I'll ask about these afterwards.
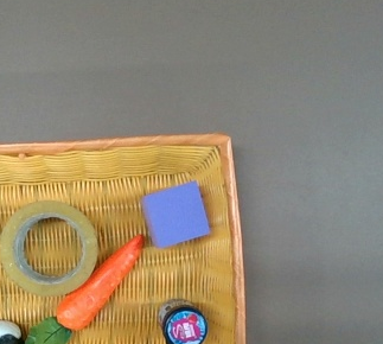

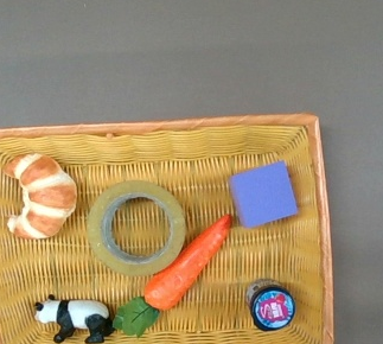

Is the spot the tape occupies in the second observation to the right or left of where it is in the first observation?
right
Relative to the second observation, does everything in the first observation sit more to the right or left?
left
